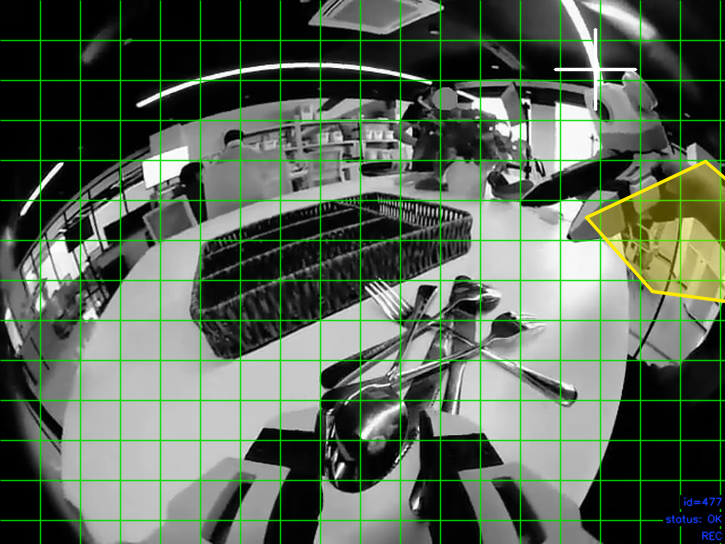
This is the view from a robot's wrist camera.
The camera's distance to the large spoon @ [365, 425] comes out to 4.7 in.
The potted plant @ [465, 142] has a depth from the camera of 22.0 in.
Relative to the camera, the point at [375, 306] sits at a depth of 8.9 in.
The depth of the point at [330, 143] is 145.3 in.
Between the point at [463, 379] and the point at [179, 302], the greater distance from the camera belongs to the point at [179, 302].
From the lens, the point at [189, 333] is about 8.0 in away.
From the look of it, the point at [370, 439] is 4.5 in from the camera.
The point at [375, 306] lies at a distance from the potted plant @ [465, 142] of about 24.2 in.
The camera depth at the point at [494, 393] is 5.5 in.
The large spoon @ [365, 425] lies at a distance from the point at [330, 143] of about 180.5 in.
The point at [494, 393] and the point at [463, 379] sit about 1.0 in from each other.
